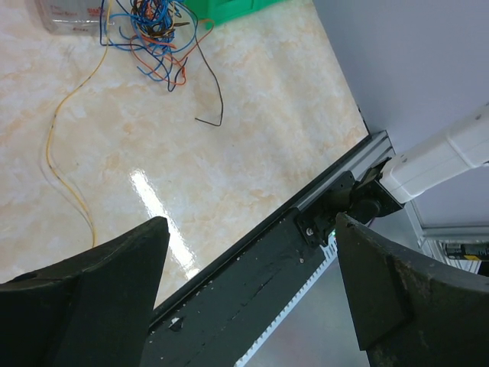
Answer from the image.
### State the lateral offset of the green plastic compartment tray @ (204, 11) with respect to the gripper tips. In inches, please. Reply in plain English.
Measured left/right from the fingertips, the green plastic compartment tray @ (204, 11) sits 2.7 in to the left.

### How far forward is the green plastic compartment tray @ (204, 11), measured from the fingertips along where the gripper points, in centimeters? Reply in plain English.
The forward distance from the fingertips along the gripper's axis to the green plastic compartment tray @ (204, 11) is 38.3 cm.

